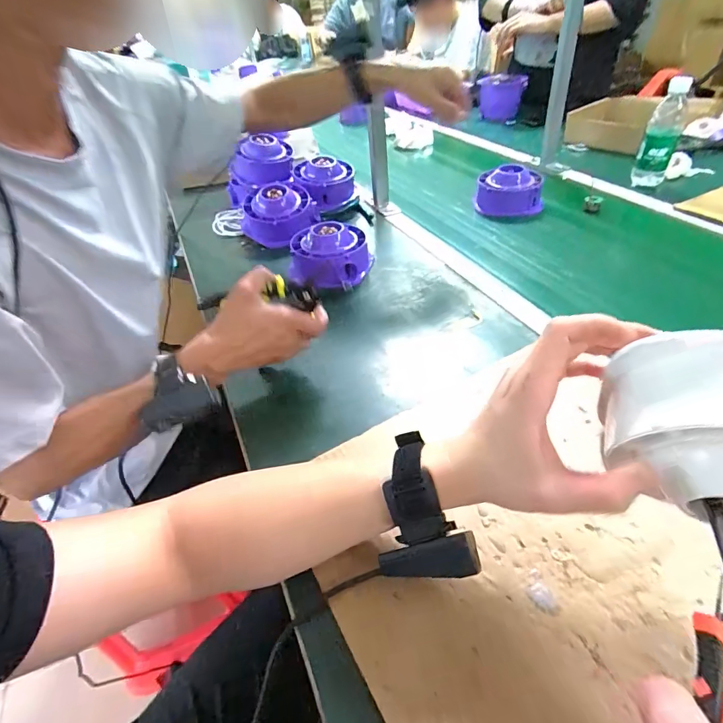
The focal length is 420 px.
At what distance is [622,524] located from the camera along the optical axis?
0.35 meters

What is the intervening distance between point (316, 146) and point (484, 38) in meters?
1.05

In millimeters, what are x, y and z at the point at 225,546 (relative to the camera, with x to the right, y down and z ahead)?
(-102, 138, 312)

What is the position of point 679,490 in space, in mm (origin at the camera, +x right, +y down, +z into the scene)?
(174, 70, 227)

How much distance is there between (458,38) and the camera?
6.706 ft

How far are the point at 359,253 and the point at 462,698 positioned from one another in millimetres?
564

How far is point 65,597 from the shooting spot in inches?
10.49

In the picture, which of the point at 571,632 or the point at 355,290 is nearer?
the point at 571,632

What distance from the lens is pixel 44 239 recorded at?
0.39 m

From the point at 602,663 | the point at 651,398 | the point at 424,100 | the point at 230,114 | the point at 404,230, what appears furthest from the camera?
the point at 404,230

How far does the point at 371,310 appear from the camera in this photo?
617 millimetres

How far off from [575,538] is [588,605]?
5.0 centimetres

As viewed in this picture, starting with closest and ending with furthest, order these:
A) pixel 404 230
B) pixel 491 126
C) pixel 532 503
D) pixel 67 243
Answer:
1. pixel 532 503
2. pixel 67 243
3. pixel 404 230
4. pixel 491 126

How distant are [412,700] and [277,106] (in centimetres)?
74.6

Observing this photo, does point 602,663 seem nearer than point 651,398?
No

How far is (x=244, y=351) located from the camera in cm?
45.0

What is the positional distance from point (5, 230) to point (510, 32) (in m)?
1.59

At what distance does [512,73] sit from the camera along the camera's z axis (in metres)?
1.47

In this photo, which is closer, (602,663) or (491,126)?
(602,663)

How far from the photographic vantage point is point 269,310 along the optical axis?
44.7cm

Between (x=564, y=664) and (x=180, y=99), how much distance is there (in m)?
0.73

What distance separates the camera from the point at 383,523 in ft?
1.03

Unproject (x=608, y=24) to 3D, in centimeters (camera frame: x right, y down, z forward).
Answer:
(75.8, -103.4, 128.0)
